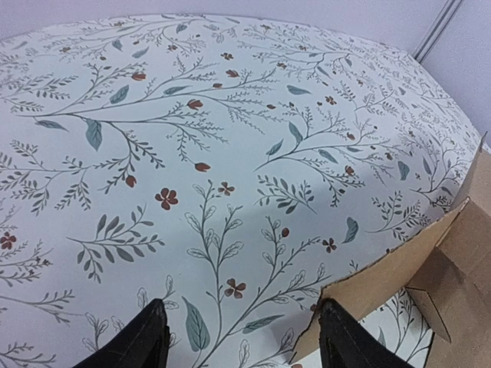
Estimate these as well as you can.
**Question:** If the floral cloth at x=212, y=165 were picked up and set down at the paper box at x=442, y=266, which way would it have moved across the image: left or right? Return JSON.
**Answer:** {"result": "right"}

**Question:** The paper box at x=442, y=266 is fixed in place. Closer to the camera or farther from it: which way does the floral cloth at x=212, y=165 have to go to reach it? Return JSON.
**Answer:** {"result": "closer"}

